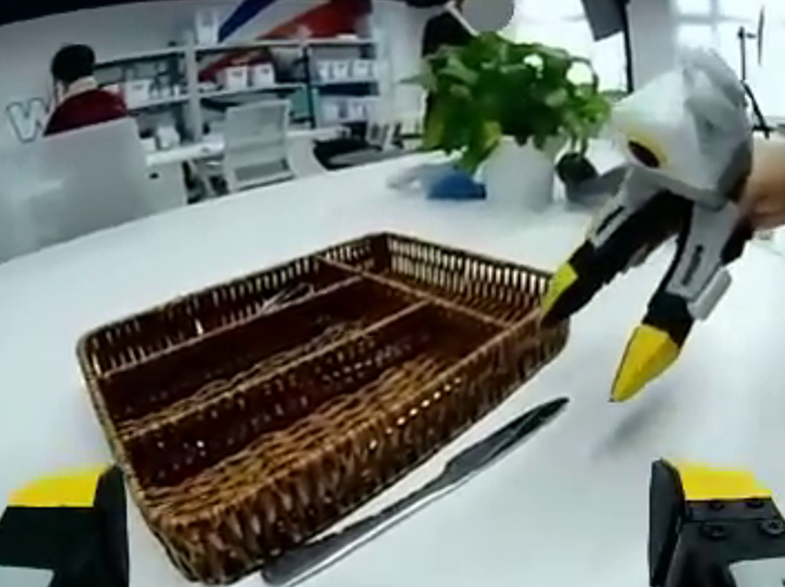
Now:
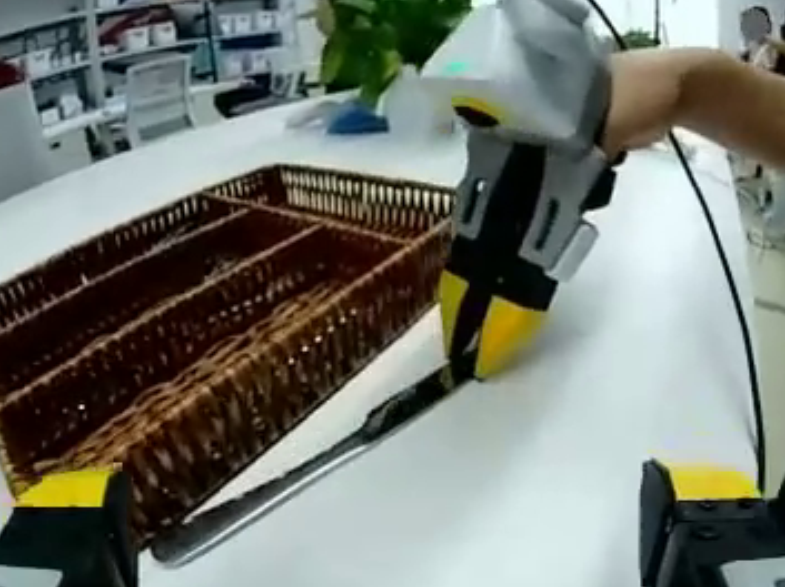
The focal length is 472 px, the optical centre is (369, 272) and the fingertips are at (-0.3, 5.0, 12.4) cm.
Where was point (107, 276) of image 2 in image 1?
[224, 329]
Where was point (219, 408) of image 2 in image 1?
[338, 462]
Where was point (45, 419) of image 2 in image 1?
[166, 452]
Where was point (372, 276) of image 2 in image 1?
[476, 356]
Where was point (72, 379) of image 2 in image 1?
[197, 421]
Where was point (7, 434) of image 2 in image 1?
[134, 463]
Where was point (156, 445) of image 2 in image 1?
[281, 489]
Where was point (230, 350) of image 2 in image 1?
[340, 408]
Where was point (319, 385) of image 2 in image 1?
[420, 447]
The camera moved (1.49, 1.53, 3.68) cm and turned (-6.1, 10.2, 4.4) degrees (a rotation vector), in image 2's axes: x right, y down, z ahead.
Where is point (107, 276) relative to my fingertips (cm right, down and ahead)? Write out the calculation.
Match in image 1: (224, 329)
Lens distortion: too large to triangulate
Depth by eye ≈ 29.4 cm
Right of the camera ≈ -18.3 cm
Down from the camera ≈ 0.3 cm
From the fingertips = (right, down, depth) − fingertips = (-18.3, 0.3, 29.4) − (-0.3, 5.0, 12.4) = (-18.0, -4.7, 17.0) cm
Between the fingers? no
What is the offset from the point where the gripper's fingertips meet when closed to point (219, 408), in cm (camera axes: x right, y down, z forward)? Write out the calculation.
Match in image 1: (338, 462)
Lens distortion: too large to triangulate
Depth by eye ≈ 18.6 cm
Right of the camera ≈ -6.3 cm
Down from the camera ≈ 5.7 cm
From the fingertips = (right, down, depth) − fingertips = (-6.3, 5.7, 18.6) − (-0.3, 5.0, 12.4) = (-6.0, 0.7, 6.2) cm
Between the fingers? no
